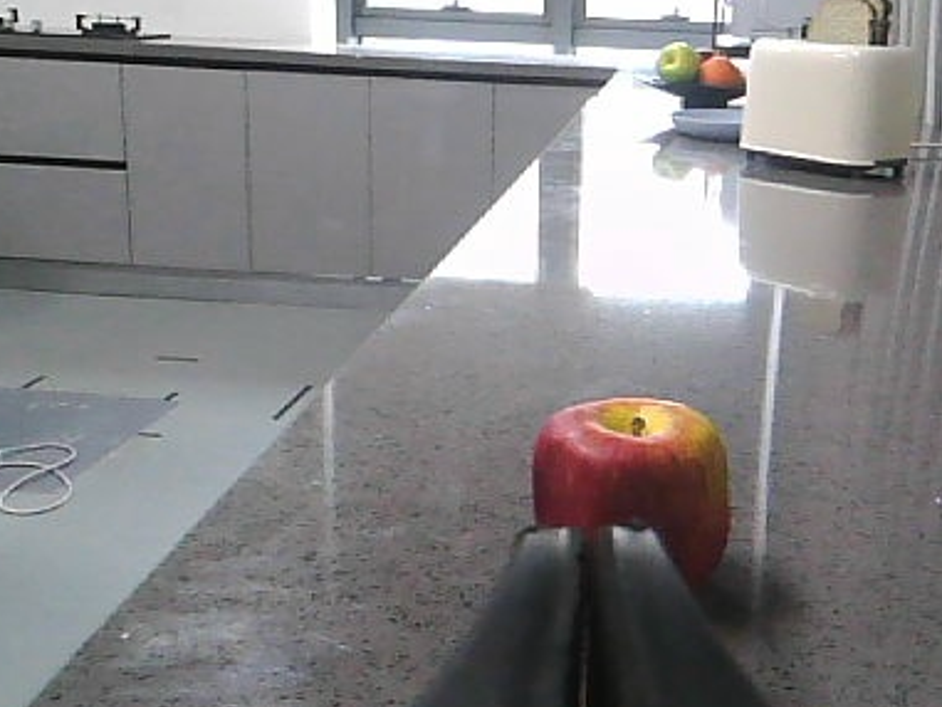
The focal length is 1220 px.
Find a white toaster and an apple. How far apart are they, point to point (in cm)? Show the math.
White toaster: pixel (827, 105), depth ≈ 160.1 cm
Apple: pixel (631, 473), depth ≈ 41.2 cm
Gap in the image plane ≈ 43.8 cm
Depth gap = 160.1 - 41.2 = 118.9 cm
Straight-line distance = √(gap in the image plane² + depth gap²) = √(43.8² + 118.9²) = 126.7 cm
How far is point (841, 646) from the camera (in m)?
0.40
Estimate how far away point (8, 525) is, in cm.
245.4
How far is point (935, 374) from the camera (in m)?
0.72
